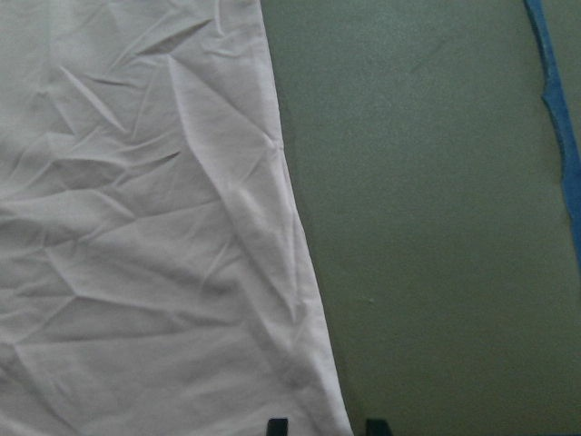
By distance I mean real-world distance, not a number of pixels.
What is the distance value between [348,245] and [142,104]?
12.0cm

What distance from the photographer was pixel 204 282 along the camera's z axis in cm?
17.7

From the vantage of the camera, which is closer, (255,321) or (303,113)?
(255,321)

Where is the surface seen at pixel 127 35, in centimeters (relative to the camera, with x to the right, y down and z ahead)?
(-8.5, -9.4, 21.8)

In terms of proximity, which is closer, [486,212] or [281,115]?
[486,212]

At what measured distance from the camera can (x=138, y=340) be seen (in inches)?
6.84

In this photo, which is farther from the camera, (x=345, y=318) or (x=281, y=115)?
(x=281, y=115)

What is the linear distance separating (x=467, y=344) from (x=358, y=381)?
0.145 feet

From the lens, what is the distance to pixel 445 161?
184 millimetres

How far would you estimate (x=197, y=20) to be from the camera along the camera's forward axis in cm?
21.6

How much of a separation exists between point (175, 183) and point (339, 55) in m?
0.100

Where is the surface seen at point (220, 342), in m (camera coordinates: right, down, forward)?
(-0.029, 0.051, 0.170)

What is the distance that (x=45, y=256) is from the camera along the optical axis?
7.38 inches

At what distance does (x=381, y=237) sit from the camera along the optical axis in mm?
177

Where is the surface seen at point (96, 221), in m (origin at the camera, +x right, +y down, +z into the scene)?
(-0.088, 0.002, 0.189)

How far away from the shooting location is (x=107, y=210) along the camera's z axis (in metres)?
0.191

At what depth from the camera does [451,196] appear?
0.179 meters

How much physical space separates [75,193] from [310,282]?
4.58 inches

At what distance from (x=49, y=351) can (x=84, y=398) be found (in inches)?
1.00

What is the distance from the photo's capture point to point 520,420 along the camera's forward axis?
15.3 cm

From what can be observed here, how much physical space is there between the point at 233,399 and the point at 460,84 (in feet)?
0.552
